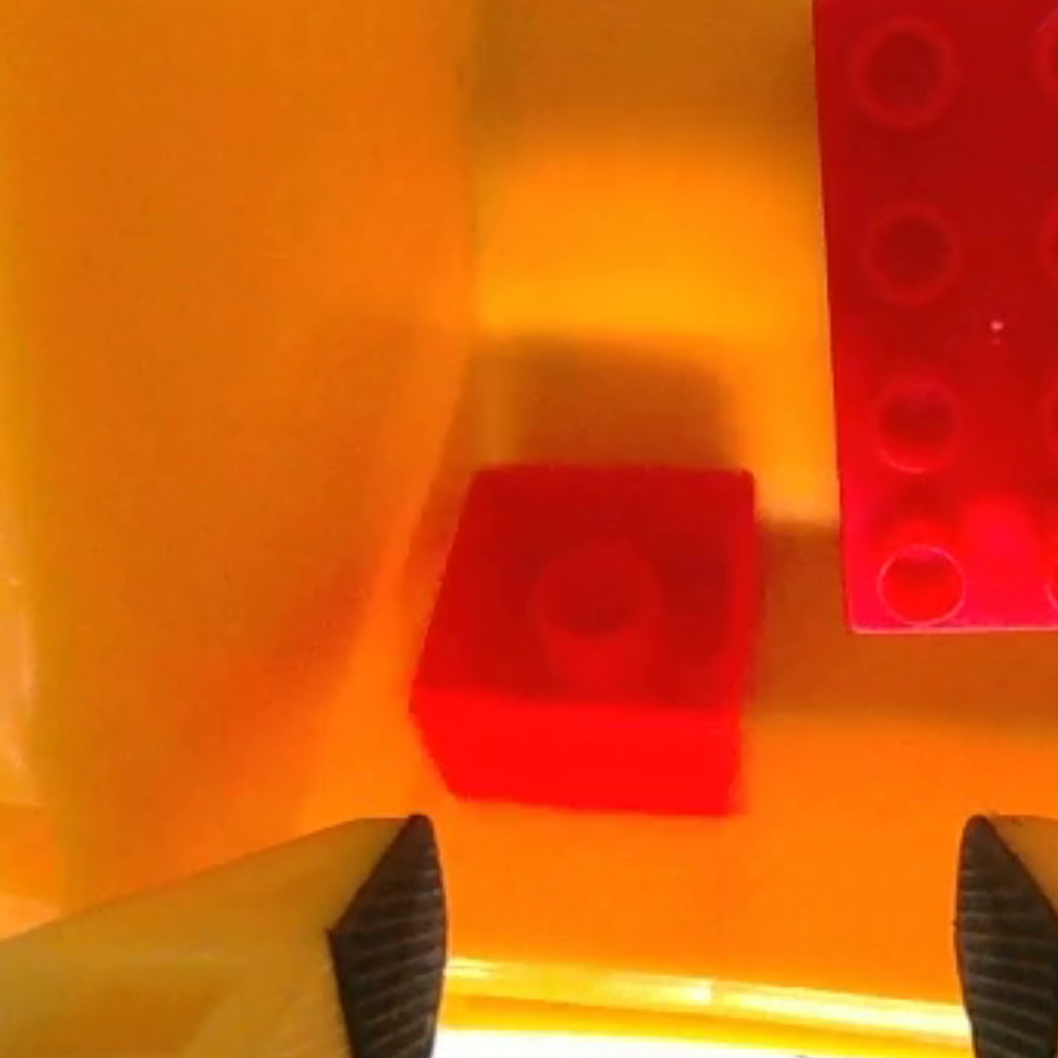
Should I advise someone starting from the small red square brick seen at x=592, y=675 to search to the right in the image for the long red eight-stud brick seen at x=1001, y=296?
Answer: Yes
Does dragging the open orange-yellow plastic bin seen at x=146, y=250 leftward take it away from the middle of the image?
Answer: Yes
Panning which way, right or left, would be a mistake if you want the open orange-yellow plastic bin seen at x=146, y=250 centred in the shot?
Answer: Right
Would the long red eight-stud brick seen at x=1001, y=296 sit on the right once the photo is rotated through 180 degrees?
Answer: No
